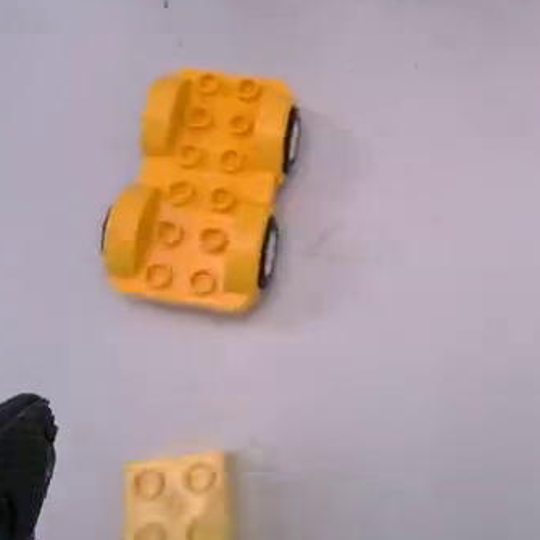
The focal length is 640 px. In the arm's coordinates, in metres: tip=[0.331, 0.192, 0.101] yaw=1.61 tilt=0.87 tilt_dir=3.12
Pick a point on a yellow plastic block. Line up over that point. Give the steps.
Yellow plastic block: pixel (179, 527)
Spot straight below the gripper: (334, 453)
Gap right in the picture ≈ -0.049 m
Gap up in the picture ≈ -0.022 m
Picture right, in the arm's axes = (cos(yaw), sin(yaw)) = (cos(1.61), sin(1.61)) = (-0.039, 0.999)
Picture up, in the arm's axes = (-sin(yaw), cos(yaw)) = (-0.999, -0.039)
Move = gap right × picture right + gap up × picture up = -0.049 × (-0.039, 0.999) + (-0.022) × (-0.999, -0.039) = (0.024, -0.048) m
New position = tip + move = (0.331, 0.192) + (0.024, -0.048) = (0.355, 0.144) m
Length of the move = √(0.024² + (-0.048)²) = 0.054 m
Lined up to begin with (within 0.02 m)? 0.054 ≥ 0.02, so no
